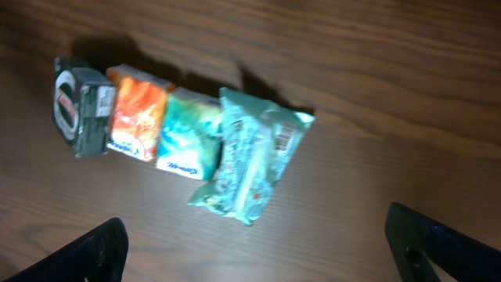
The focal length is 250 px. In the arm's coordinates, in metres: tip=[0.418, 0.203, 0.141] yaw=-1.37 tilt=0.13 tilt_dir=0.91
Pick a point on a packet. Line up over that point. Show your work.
Packet: pixel (264, 128)
Going straight down, the gripper lands at: (261, 137)
Offset right in the picture ≈ 0.003 m
Offset up in the picture ≈ 0.006 m
Picture right, in the arm's axes = (cos(yaw), sin(yaw)) = (cos(-1.37), sin(-1.37)) = (0.199, -0.980)
Picture up, in the arm's axes = (-sin(yaw), cos(yaw)) = (0.980, 0.199)
Move = offset right × picture right + offset up × picture up = 0.003 × (0.199, -0.980) + 0.006 × (0.980, 0.199) = (0.006, -0.002) m
New position = tip + move = (0.418, 0.203) + (0.006, -0.002) = (0.424, 0.201) m
Distance to move = √(0.006² + (-0.002)²) = 0.006 m
Already lined up (within 0.02 m)? 0.006 < 0.02, so yes
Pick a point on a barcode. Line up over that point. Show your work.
Barcode: pixel (284, 137)
Going straight down, the gripper lands at: (261, 137)
Offset right in the picture ≈ 0.020 m
Offset up in the picture ≈ -0.004 m
Picture right, in the arm's axes = (cos(yaw), sin(yaw)) = (cos(-1.37), sin(-1.37)) = (0.199, -0.980)
Picture up, in the arm's axes = (-sin(yaw), cos(yaw)) = (0.980, 0.199)
Move = offset right × picture right + offset up × picture up = 0.020 × (0.199, -0.980) + (-0.004) × (0.980, 0.199) = (0.000, -0.020) m
New position = tip + move = (0.418, 0.203) + (0.000, -0.020) = (0.418, 0.183) m
Distance to move = √(0.000² + (-0.020)²) = 0.02000 m
Already lined up (within 0.02 m)? 0.02000 ≥ 0.02, so no
